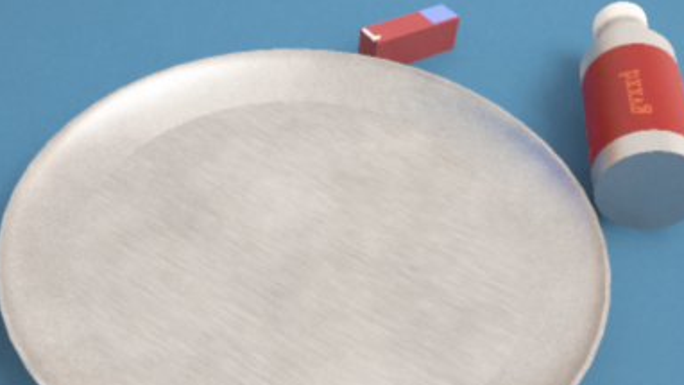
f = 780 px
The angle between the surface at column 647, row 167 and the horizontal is 90 degrees.
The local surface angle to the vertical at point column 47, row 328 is 63 degrees.
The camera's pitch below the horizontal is 43 degrees.
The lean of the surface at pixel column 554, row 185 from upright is 57 degrees.
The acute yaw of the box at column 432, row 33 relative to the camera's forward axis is 53 degrees.
